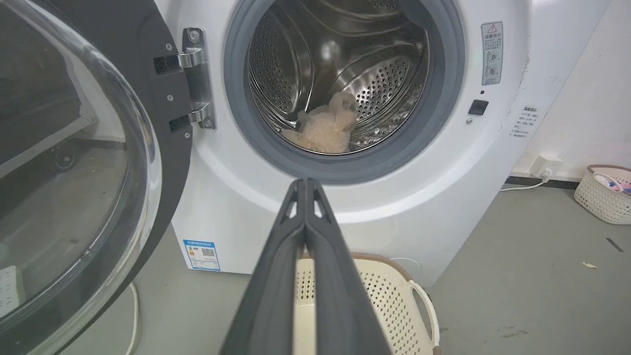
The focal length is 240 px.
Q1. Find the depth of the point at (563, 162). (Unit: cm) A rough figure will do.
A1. About 101cm

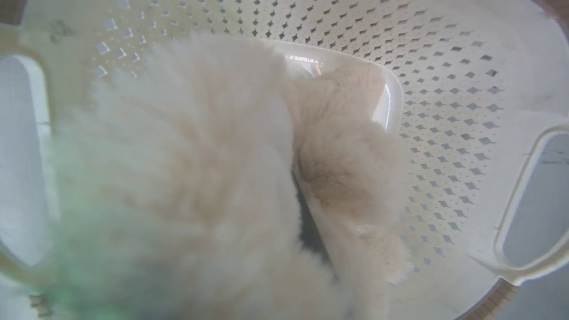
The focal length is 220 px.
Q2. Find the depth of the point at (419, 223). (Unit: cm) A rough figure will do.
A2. About 22cm

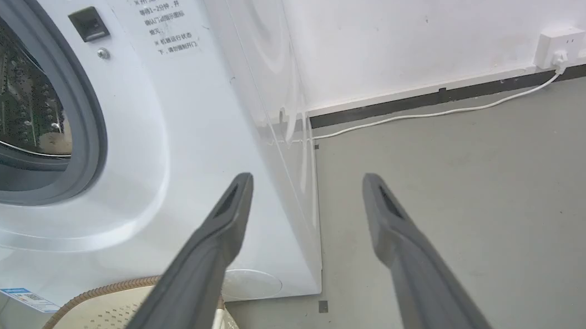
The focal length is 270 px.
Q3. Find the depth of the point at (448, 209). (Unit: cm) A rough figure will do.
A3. About 55cm

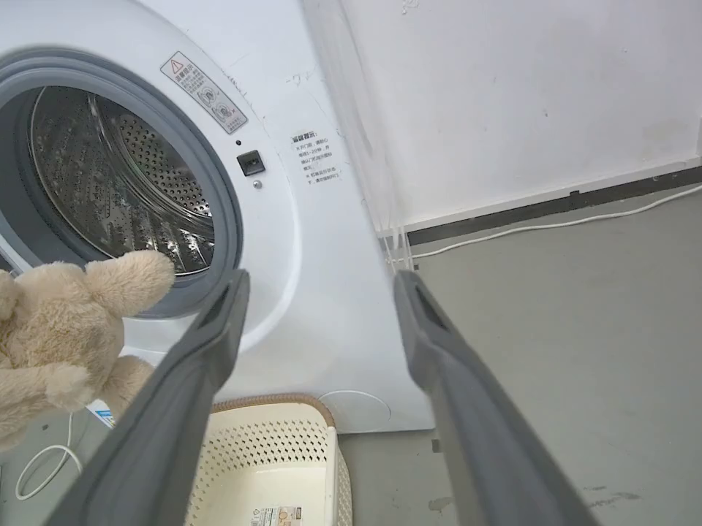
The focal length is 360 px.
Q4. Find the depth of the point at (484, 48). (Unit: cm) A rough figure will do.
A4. About 72cm

